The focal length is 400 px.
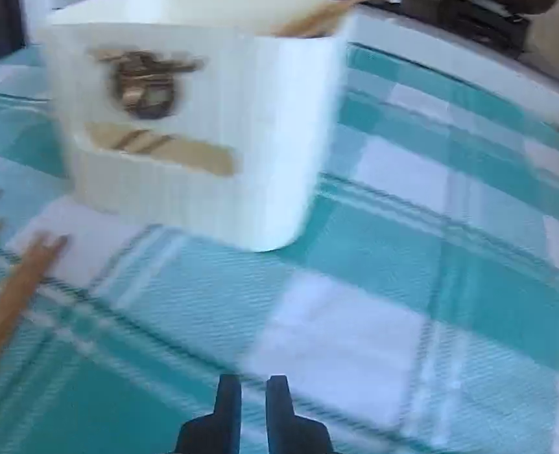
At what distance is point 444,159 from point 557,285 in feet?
0.500

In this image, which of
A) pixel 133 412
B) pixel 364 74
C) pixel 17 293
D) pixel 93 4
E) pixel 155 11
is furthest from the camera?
pixel 364 74

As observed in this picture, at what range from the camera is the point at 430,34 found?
1.656 feet

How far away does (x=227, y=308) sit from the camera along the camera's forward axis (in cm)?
19.9

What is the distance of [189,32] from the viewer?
0.148 m

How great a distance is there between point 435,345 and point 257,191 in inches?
4.90

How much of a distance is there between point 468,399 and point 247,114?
175 mm

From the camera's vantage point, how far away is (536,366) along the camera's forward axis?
19.1 centimetres

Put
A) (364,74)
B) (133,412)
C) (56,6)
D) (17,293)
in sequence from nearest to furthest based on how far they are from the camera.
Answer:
(133,412) → (17,293) → (364,74) → (56,6)

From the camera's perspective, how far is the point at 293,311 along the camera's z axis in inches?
7.98

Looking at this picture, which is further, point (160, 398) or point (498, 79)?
point (498, 79)

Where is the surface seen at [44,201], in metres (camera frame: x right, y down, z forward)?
(-0.161, -0.022, 0.242)

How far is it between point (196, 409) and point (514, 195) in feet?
1.051

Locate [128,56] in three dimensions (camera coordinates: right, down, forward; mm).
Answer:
(-66, -80, 162)

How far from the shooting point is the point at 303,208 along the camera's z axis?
23.1 centimetres

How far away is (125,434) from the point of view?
14.3 centimetres

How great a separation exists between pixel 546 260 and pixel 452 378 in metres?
0.154

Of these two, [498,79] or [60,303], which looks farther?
[498,79]

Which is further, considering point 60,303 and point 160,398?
point 60,303

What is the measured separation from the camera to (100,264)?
0.683 feet

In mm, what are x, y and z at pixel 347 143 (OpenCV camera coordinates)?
(58, -72, 332)

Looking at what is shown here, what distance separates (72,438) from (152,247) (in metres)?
0.117

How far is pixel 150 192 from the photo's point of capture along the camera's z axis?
0.217 metres
